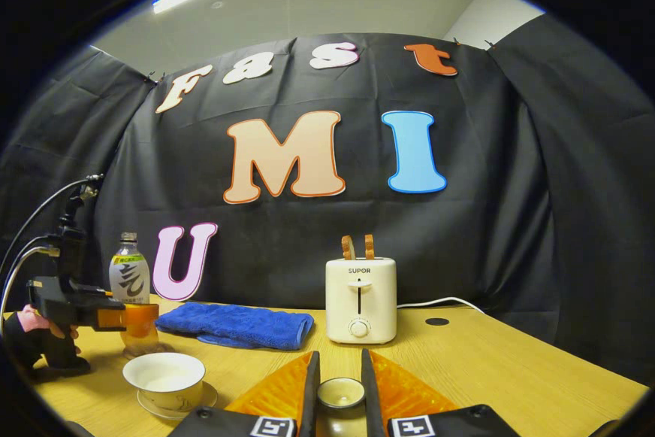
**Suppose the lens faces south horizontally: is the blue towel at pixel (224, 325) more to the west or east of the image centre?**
east

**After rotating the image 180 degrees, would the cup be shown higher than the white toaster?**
yes

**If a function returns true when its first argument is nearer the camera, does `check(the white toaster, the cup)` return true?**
no

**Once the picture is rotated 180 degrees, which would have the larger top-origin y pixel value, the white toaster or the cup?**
the white toaster

